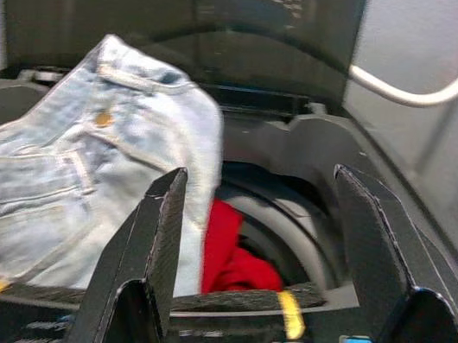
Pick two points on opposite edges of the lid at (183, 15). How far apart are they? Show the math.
Physical size ≈ 41.7 cm
Opposite edges: (6, 15), (360, 15)
Size in the image = 360 - 6 = 354 px
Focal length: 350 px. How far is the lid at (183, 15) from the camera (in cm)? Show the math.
Depth = focal length * physical size / size in the image = 350 * 41.7 / 354 = 41.2 cm
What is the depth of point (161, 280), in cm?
7.7
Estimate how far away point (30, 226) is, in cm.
29.2
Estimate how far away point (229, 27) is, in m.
0.434
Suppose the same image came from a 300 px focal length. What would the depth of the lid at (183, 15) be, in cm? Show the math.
Depth = focal length * physical size / size in the image = 300 * 41.7 / 354 = 35.3 cm
